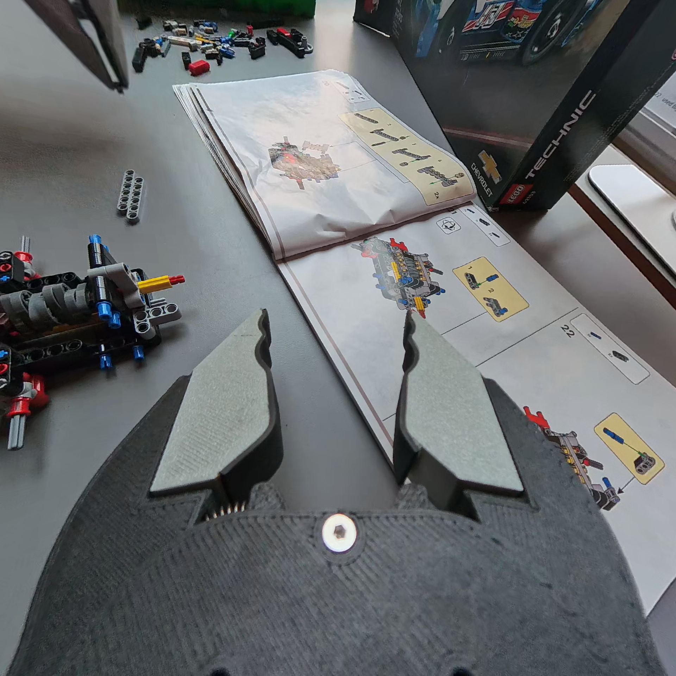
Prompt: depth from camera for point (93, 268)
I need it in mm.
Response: About 145 mm

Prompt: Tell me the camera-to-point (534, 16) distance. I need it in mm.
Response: About 205 mm

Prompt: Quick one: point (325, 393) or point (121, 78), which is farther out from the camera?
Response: Point (121, 78)

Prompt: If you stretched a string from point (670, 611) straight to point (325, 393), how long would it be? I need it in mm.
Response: About 195 mm

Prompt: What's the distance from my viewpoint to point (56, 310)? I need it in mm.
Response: About 146 mm

